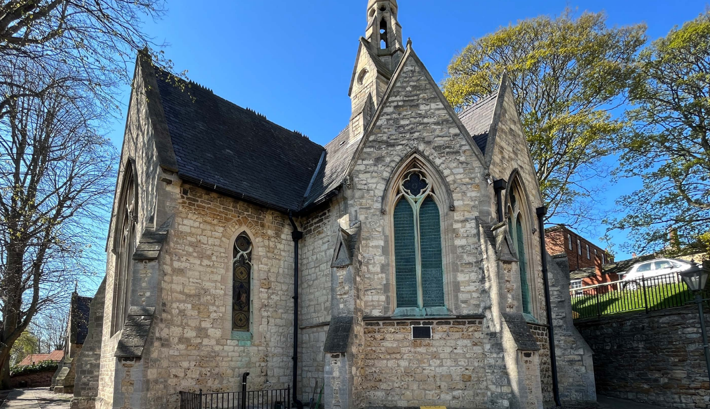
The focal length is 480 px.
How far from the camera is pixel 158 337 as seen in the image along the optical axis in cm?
1026

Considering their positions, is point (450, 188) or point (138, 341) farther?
point (450, 188)

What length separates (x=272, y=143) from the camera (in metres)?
16.8

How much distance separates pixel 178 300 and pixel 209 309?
0.82m

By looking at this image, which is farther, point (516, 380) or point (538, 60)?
point (538, 60)

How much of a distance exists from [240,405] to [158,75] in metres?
9.83

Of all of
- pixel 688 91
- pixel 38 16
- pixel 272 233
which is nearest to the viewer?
pixel 38 16

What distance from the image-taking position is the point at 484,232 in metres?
10.9

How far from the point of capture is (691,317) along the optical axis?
12.4 m

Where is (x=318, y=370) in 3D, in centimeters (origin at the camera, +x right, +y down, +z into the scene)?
(-91, 415, 1195)

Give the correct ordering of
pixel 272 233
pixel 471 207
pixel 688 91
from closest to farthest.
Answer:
pixel 471 207
pixel 272 233
pixel 688 91

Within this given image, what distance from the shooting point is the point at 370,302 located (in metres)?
11.1

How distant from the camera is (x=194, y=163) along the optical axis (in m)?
12.4

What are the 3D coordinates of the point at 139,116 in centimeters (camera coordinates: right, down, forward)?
(-623, -255, 1380)

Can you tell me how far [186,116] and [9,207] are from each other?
223 inches

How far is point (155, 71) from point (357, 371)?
10594 millimetres

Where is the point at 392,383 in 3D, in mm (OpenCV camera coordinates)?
(819, 3947, 10583)

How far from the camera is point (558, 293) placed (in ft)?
44.1

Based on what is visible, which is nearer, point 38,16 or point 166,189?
point 38,16

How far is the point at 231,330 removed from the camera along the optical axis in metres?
11.9

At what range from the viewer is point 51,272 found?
592 inches

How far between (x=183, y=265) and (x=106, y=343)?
4499 mm

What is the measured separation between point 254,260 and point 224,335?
6.79 feet
